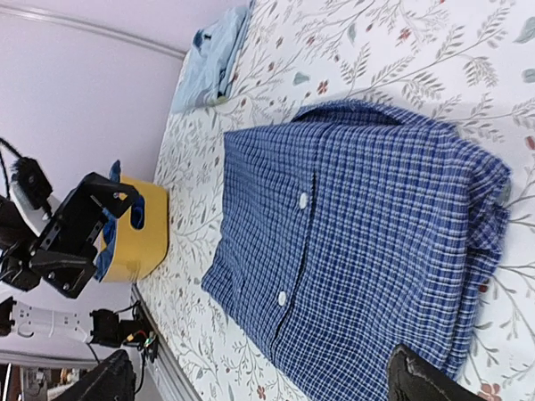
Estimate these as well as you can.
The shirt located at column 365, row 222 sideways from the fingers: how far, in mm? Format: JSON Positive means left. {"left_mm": -72}
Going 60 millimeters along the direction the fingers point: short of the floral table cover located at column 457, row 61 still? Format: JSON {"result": true}
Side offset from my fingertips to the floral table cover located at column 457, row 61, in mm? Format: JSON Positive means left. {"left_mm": -154}
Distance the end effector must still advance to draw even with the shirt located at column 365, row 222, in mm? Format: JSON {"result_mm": 112}
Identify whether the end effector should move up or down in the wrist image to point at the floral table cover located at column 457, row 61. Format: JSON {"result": "up"}
